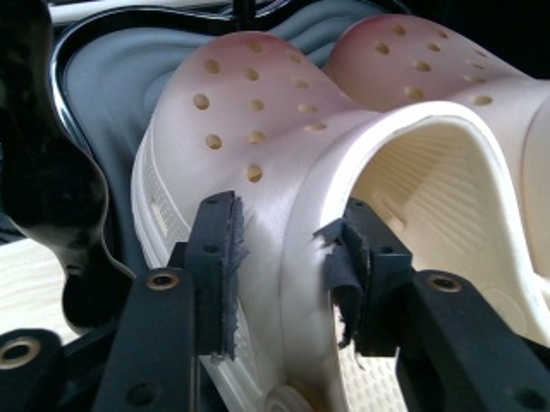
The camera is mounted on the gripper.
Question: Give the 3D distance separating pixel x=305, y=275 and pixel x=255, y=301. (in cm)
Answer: 1.5 cm

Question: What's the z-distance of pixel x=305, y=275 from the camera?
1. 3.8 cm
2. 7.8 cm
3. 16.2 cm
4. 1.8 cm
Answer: 2. 7.8 cm

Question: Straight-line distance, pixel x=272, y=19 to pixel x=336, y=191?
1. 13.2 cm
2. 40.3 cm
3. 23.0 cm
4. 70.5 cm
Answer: 3. 23.0 cm

